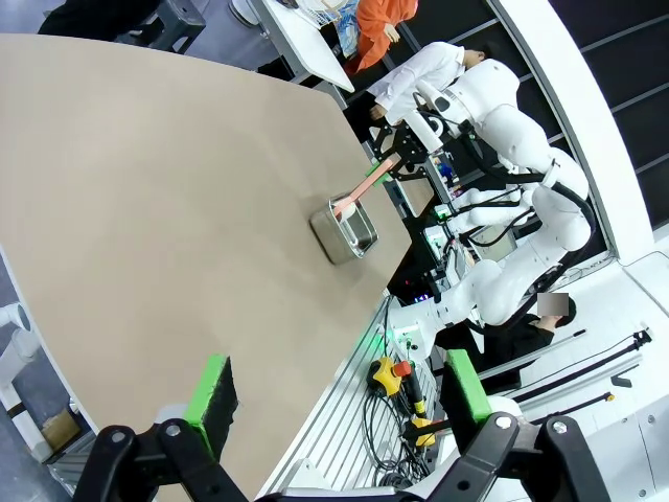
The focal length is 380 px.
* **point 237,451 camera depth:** 35.5 centimetres
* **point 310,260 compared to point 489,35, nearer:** point 310,260
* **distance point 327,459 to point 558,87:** 472.0 centimetres
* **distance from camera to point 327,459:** 67.5 centimetres
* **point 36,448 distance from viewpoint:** 67.8 centimetres
